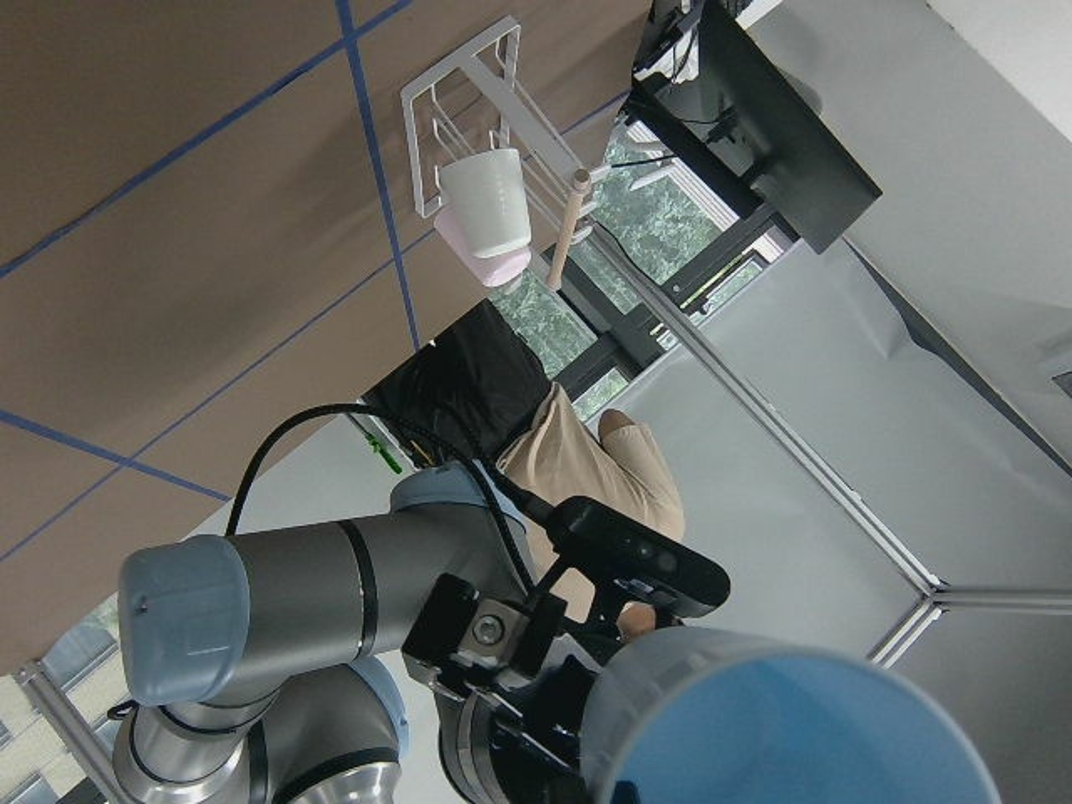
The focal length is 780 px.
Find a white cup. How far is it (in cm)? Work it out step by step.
Pixel: (481, 185)
Opposite edges: (475, 154), (499, 253)
Size in the image = √((499 - 475)² + (253 - 154)²) = 102 px
Physical size ≈ 8.7 cm
Depth = focal length · physical size / size in the image = 780 · 8.7 / 102 = 66.5 cm
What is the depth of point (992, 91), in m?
2.051
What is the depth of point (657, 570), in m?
0.359
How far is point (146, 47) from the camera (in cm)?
46.3
